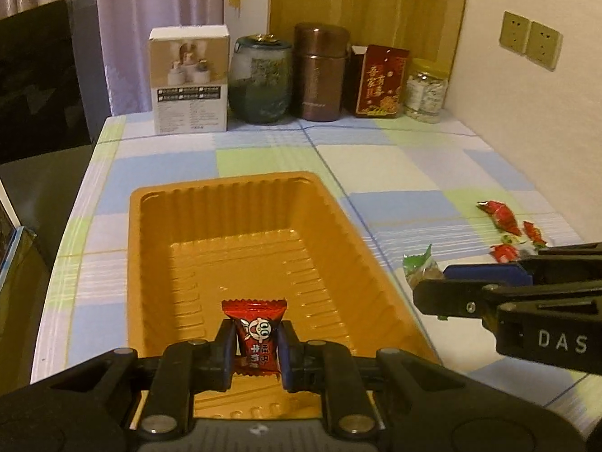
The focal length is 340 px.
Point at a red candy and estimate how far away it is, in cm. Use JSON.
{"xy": [256, 319], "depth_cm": 14.9}
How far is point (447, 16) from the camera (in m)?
0.599
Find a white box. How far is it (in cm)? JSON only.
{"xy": [188, 57], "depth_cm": 48.6}
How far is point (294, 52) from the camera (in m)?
0.581
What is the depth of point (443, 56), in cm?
68.0
